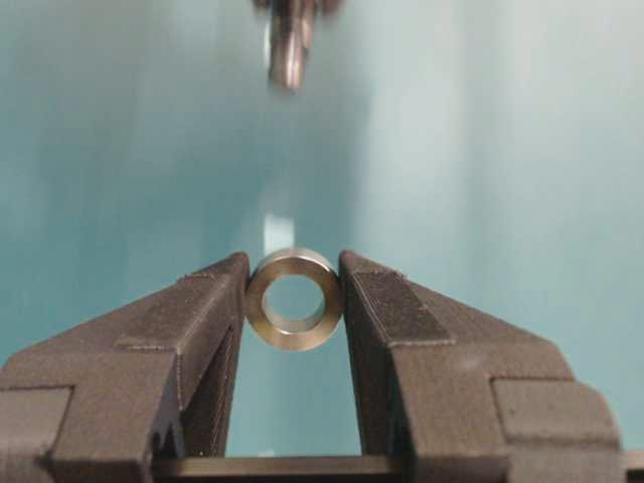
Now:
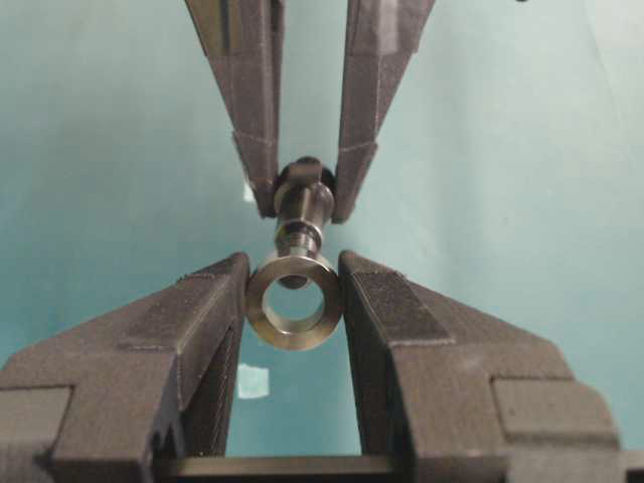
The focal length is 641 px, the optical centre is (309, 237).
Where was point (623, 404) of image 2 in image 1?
[614, 275]
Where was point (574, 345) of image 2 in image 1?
[572, 223]
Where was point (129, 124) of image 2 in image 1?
[154, 21]
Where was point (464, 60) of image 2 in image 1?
out of view
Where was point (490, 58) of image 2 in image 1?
out of view
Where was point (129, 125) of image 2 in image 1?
[154, 22]
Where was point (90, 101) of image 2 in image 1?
out of view
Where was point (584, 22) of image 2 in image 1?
out of view
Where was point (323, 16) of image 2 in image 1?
out of view
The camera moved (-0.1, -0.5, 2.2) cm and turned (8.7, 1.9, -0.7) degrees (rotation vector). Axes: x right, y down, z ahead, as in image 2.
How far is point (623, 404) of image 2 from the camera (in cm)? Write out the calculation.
Same point in image 1: (614, 275)
Lens distortion: small
Corrected for the turn = (614, 275) rotated by (-8.7, -1.9, 0.7) degrees = (593, 377)
Parallax in x = 593 - 623 = -30 px
Pixels from centre = 593 - 309 = 284 px
Depth = (focal length * move right - pixels from centre * move ahead) / parallax = (641 * (-0.1) - 284 * 2.2) / (-30) = (-64.1 - 624.8) / (-30) = -688.9 / (-30) = 23.0 cm
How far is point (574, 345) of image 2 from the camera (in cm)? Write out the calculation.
Same point in image 1: (572, 223)
Lens distortion: small
Corrected for the turn = (572, 223) rotated by (-8.7, -1.9, 0.7) degrees = (549, 323)
Parallax in x = 549 - 574 = -25 px
Pixels from centre = 549 - 309 = 240 px
Depth = (focal length * move right - pixels from centre * move ahead) / parallax = (641 * (-0.1) - 240 * 2.2) / (-25) = (-64.1 - 528) / (-25) = -592.1 / (-25) = 23.7 cm
